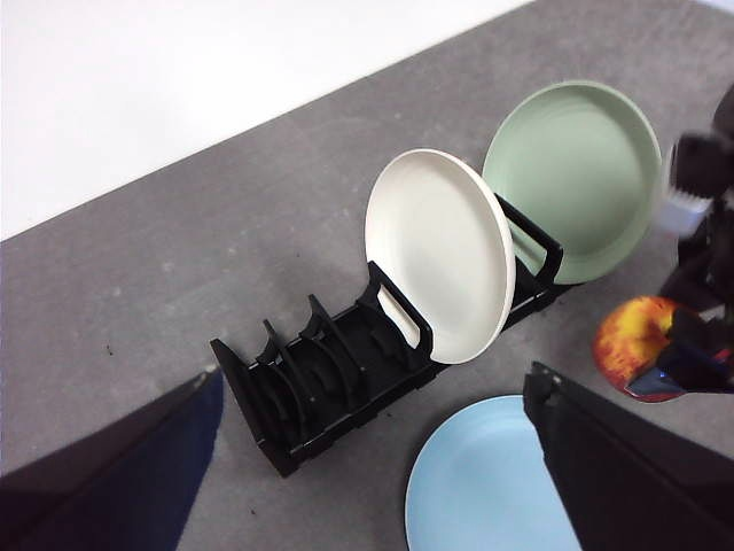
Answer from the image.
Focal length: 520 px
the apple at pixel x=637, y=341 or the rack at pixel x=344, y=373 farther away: the rack
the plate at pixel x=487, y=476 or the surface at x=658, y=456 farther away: the plate at pixel x=487, y=476
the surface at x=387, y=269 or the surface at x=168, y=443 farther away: the surface at x=387, y=269
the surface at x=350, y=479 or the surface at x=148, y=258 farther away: the surface at x=148, y=258
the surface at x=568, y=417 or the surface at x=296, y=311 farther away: the surface at x=296, y=311
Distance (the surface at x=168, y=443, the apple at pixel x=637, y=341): 0.336 metres
